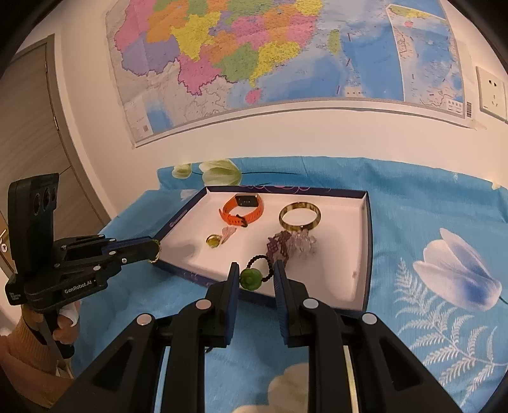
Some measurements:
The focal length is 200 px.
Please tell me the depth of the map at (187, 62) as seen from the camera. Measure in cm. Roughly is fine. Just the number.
31
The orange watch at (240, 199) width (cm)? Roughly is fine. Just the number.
7
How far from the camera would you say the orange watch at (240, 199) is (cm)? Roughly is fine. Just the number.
33
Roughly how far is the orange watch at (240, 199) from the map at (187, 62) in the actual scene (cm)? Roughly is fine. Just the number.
34
